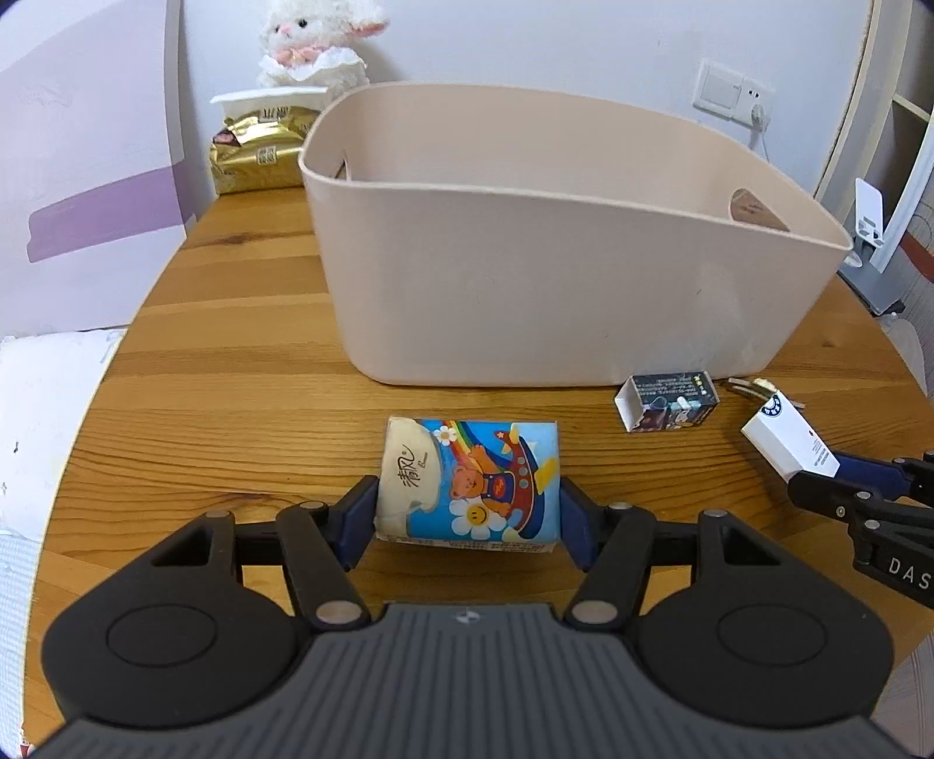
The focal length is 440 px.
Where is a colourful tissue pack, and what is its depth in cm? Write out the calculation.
Location: (455, 483)
Opposite edges: (380, 481), (558, 488)
Size in the image = √((558 - 380)² + (488 - 481)²) = 178 px
True size ≈ 5.9 cm
Distance = focal length · true size / size in the image = 440 · 5.9 / 178 = 14.6 cm
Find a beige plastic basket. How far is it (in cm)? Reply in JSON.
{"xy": [504, 235], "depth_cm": 14.5}
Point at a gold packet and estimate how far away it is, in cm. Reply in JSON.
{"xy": [254, 154], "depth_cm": 35.3}
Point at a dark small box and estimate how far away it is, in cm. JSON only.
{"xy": [650, 401], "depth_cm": 20.4}
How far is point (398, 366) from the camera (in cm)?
20.6
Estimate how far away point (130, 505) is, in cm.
16.7
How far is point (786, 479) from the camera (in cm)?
18.1
